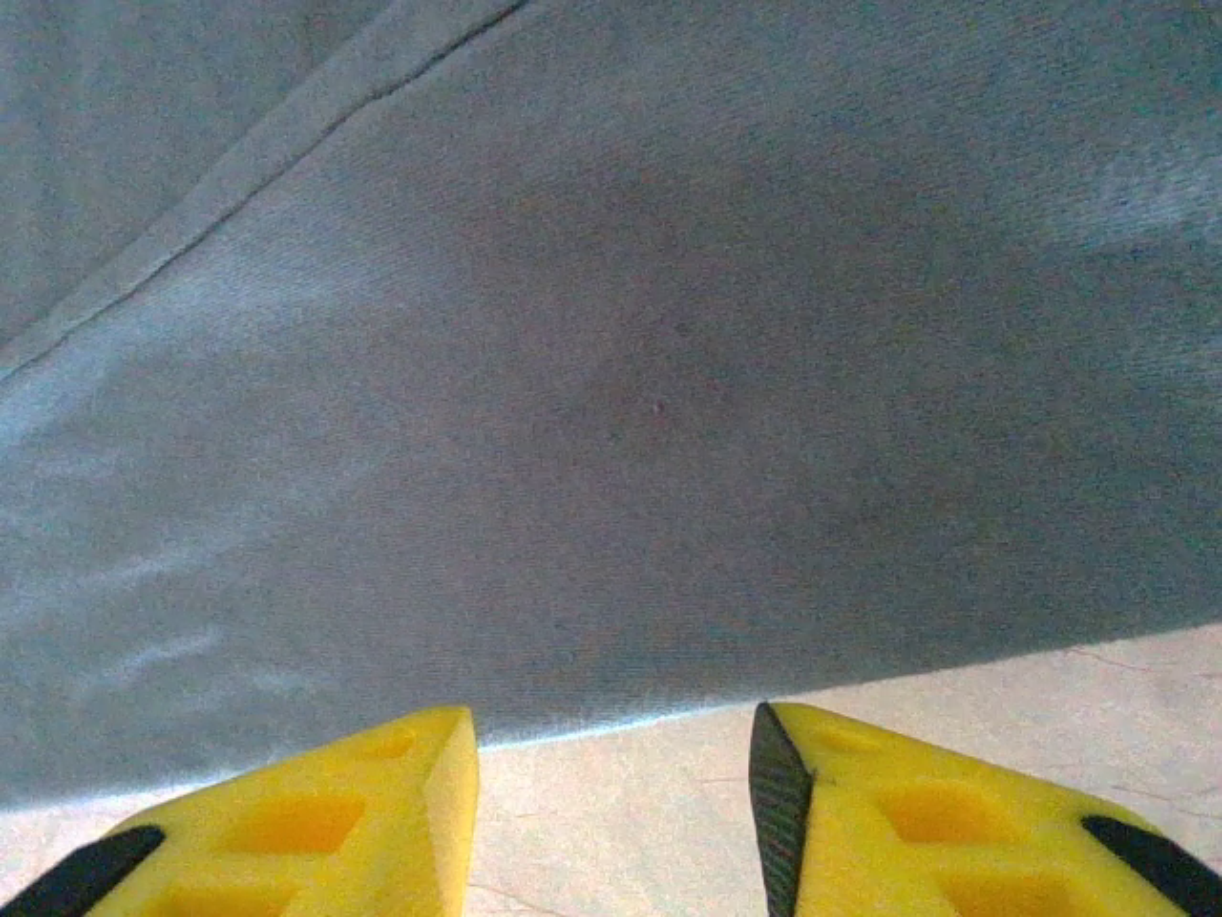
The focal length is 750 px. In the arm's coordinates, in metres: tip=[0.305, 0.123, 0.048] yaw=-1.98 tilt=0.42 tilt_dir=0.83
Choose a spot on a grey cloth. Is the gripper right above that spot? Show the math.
Grey cloth: at (562, 367)
Spot straight below the gripper: (701, 603)
Error right in the image ≈ -0.023 m
Error up in the image ≈ 0.039 m
Image right, in the arm's axes = (cos(yaw), sin(yaw)) = (cos(-1.98), sin(-1.98)) = (-0.398, -0.917)
Image up, in the arm's axes = (-sin(yaw), cos(yaw)) = (0.917, -0.398)
Move = error right * image right + error up * image up = -0.023 * (-0.398, -0.917) + 0.039 * (0.917, -0.398) = (0.045, 0.006) m
New position = tip + move = (0.305, 0.123) + (0.045, 0.006) = (0.350, 0.129) m
Distance to move = sqrt(0.045^2 + 0.006^2) = 0.045 m
Lined up (within 0.02 m)? 0.045 >= 0.02, so no
